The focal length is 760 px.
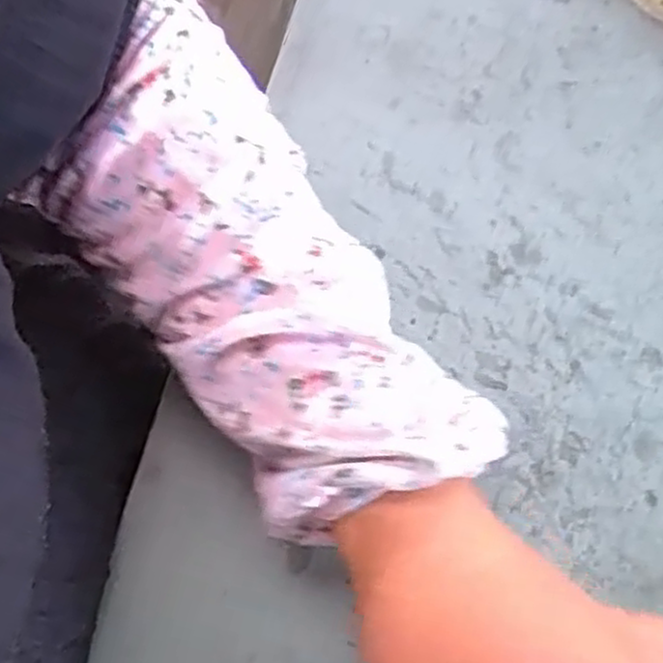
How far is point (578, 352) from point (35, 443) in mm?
238

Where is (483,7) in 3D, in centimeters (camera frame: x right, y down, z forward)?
(8.2, -17.6, 41.0)

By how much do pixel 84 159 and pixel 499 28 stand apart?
0.246 m

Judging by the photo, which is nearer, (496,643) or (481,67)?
(496,643)

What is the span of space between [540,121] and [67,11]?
0.249 m

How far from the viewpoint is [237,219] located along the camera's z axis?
0.260 m

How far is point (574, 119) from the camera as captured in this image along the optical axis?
39.1cm

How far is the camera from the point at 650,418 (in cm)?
34.2

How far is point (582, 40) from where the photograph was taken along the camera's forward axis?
0.409 m

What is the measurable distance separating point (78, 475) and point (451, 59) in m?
0.278

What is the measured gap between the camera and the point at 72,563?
10.78 inches

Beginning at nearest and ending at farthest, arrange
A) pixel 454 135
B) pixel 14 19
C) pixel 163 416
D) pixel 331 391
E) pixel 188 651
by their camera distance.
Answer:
pixel 14 19 → pixel 331 391 → pixel 188 651 → pixel 163 416 → pixel 454 135

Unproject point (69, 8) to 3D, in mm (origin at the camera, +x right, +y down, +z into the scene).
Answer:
(-77, -95, 224)

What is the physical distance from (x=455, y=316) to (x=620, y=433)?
0.090 meters

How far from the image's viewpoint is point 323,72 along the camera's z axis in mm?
391

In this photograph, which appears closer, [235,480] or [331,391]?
[331,391]

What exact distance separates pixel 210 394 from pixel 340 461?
0.061 metres

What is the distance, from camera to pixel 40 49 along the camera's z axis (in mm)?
223

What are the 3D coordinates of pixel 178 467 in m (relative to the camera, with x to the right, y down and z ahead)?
(-0.066, 0.058, 0.330)

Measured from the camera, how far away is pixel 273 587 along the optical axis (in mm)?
313

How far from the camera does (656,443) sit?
339 millimetres

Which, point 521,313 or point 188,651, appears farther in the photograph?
point 521,313

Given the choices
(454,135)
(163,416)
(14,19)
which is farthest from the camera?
(454,135)
